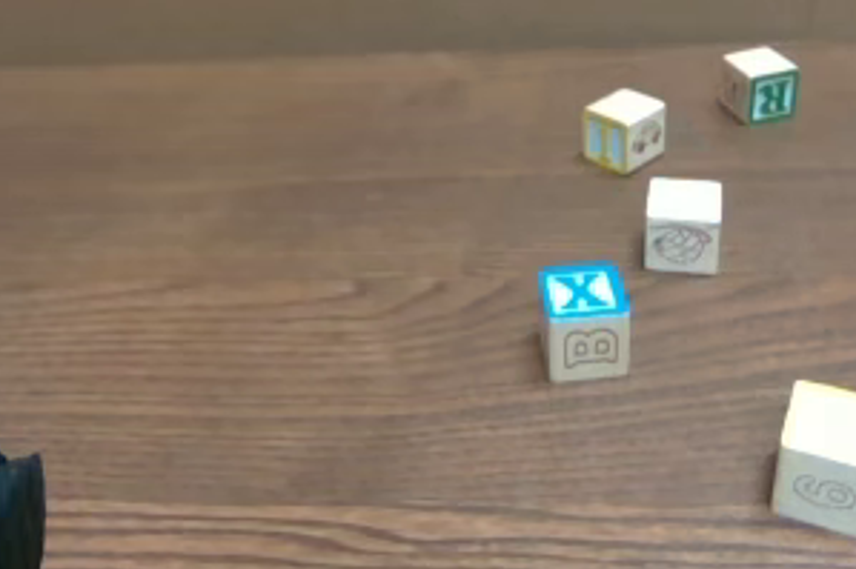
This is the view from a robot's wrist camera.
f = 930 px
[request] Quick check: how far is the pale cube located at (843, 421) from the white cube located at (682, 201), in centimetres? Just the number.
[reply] 12.7
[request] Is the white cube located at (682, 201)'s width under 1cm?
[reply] no
